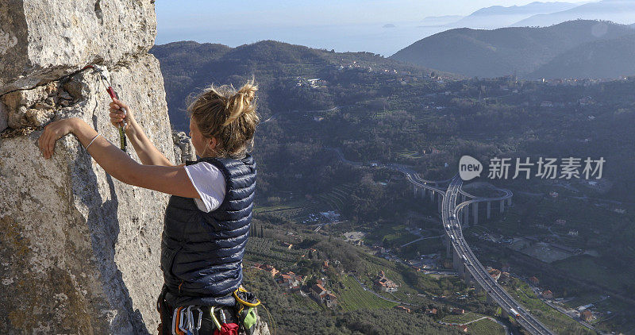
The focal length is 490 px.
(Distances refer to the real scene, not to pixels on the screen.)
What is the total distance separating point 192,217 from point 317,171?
43565mm

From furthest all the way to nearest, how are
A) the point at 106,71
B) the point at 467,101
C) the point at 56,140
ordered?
the point at 467,101
the point at 106,71
the point at 56,140

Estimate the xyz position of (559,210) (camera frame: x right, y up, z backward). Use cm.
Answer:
(1732, -310, -3491)

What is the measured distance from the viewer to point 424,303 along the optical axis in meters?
23.5

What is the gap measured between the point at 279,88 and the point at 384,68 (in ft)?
69.4

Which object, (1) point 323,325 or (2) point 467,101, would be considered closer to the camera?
(1) point 323,325

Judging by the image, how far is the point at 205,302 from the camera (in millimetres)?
1928

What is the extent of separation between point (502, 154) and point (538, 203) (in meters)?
7.21

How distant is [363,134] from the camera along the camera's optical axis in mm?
49281

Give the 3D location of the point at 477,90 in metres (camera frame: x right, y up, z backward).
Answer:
(19.07, 9.14, -58.09)

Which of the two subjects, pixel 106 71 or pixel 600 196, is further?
pixel 600 196

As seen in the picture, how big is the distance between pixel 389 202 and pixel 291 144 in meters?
14.2

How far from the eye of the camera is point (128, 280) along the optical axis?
223 cm

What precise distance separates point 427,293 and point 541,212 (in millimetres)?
14818

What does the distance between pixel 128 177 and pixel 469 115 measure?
2084 inches

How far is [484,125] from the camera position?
164 ft

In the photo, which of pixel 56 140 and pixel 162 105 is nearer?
pixel 56 140

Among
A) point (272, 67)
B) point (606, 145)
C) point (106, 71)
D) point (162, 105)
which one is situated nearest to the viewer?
point (106, 71)

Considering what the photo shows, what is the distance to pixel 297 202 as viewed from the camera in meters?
41.5

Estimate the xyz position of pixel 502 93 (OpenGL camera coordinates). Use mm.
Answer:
(22104, 8851, -58094)

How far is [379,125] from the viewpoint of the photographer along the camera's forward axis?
50094 mm

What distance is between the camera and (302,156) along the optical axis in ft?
157

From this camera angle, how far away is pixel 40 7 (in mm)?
1897
